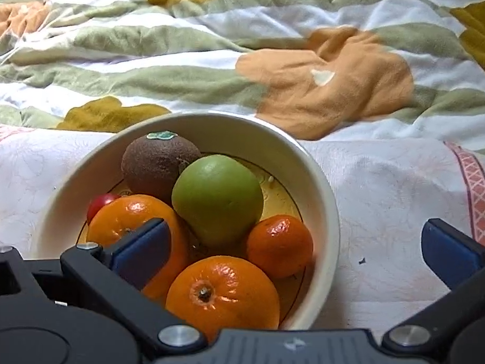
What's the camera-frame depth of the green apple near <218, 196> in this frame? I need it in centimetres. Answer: Looking through the camera, the green apple near <218, 196> is about 20.7 centimetres away.
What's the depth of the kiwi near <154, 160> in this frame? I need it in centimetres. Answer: Looking through the camera, the kiwi near <154, 160> is about 24.0 centimetres away.
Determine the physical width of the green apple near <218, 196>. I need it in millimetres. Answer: From the image, the width of the green apple near <218, 196> is estimated at 46 millimetres.
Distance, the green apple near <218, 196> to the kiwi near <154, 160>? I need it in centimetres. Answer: Measured point to point, the green apple near <218, 196> and the kiwi near <154, 160> are 6.1 centimetres apart.
